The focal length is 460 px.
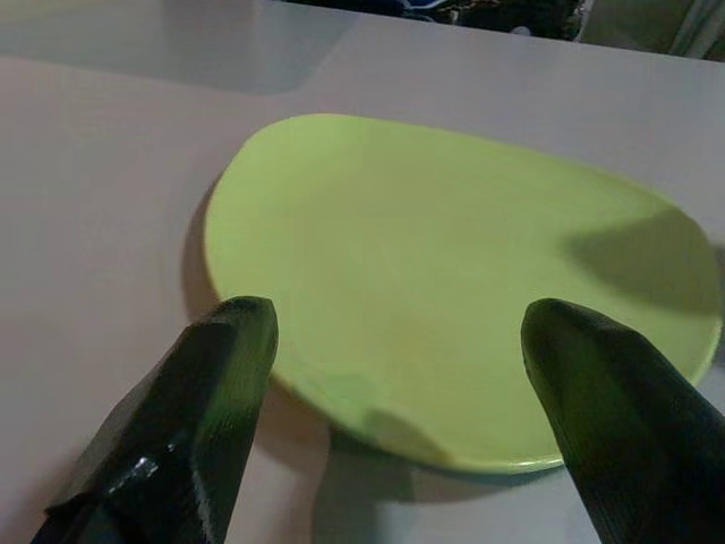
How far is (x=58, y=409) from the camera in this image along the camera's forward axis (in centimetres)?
13.4

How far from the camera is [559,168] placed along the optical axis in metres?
0.279

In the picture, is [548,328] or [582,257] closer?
[548,328]

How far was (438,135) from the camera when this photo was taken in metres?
0.298

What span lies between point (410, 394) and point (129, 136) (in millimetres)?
234

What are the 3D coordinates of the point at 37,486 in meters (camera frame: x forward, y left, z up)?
(0.118, 0.085, -0.056)

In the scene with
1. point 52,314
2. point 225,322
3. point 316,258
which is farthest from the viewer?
point 316,258

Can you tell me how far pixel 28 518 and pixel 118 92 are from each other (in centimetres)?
29.7

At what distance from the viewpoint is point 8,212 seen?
204 millimetres

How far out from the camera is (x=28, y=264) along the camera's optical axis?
0.180m

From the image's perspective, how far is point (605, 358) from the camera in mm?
74

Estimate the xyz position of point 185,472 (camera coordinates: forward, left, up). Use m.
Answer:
(0.059, 0.023, -0.026)

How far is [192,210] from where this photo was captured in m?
0.219

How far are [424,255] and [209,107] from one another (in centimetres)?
20.6

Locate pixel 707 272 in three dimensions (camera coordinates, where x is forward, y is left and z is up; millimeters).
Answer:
(202, -149, -1)

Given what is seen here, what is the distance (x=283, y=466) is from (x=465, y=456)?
1.97 inches

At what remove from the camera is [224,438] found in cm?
7.0

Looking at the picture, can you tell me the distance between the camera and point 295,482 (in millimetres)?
126

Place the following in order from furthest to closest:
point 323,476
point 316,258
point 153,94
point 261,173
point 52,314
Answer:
point 153,94
point 261,173
point 316,258
point 52,314
point 323,476

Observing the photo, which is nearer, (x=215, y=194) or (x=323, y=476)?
(x=323, y=476)

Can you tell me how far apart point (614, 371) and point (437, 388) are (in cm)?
7.8
